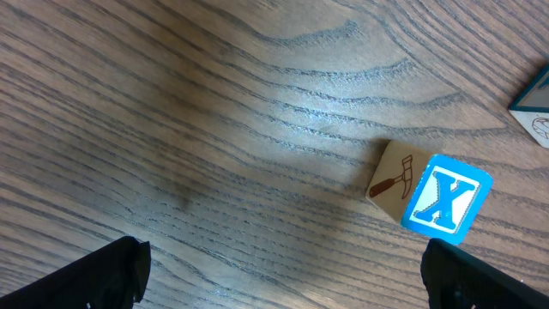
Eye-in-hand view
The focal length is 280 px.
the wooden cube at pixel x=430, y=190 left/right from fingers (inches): right 2.3
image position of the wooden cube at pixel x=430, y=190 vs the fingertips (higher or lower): higher
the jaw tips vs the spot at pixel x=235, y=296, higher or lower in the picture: higher
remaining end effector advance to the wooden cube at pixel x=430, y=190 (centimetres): 1.8
